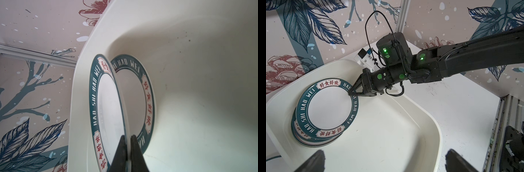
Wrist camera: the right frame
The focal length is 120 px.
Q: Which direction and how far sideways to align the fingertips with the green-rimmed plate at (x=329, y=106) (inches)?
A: left 7.5 inches
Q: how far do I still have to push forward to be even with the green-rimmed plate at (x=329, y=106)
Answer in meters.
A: around 0.298 meters
